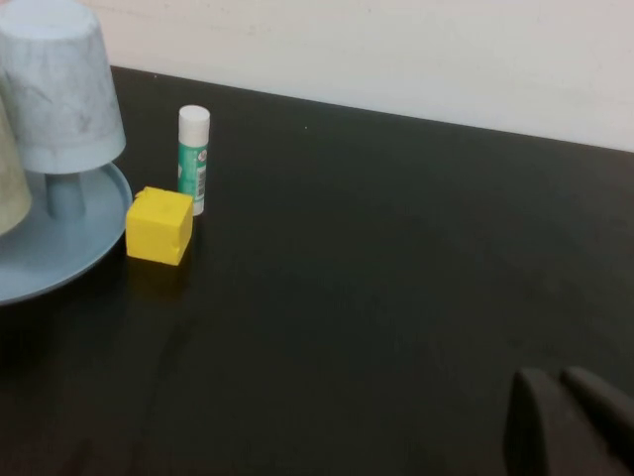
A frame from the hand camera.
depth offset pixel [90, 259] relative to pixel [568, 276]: -8.0 centimetres
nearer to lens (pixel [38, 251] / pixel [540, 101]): pixel [38, 251]
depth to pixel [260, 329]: 34.3 centimetres
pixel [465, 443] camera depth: 31.2 centimetres
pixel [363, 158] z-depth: 50.0 centimetres
